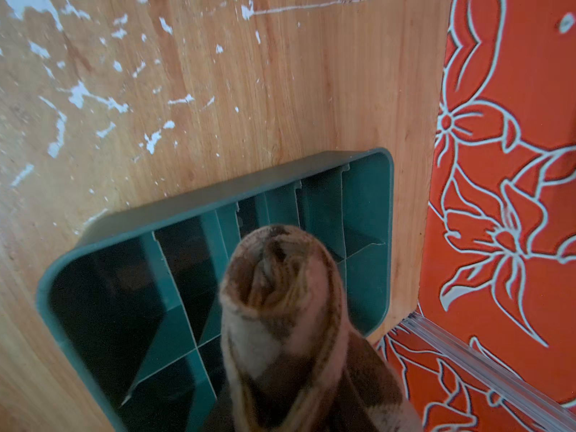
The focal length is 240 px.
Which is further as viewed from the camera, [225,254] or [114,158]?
[225,254]

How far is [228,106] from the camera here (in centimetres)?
23.8

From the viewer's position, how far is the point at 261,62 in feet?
0.802

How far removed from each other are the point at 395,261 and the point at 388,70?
327mm

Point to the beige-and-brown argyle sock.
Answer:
(286, 318)

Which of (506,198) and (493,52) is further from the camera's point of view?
(506,198)

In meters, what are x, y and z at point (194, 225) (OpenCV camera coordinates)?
(-0.098, 0.009, 0.252)

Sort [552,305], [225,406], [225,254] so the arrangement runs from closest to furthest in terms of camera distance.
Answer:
[225,406]
[225,254]
[552,305]

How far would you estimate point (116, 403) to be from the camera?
0.576 ft

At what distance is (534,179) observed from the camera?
0.384 metres

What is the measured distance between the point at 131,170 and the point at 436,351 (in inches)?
27.62

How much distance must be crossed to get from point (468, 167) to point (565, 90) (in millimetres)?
151

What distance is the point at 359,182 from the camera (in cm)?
30.8

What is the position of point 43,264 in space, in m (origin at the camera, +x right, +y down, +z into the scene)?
(-0.197, 0.036, 0.194)

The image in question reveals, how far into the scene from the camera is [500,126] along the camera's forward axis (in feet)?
1.306

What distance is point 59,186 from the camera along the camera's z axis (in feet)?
0.612

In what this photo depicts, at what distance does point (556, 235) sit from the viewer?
1.255 ft

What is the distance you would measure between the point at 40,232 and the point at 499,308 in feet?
2.277
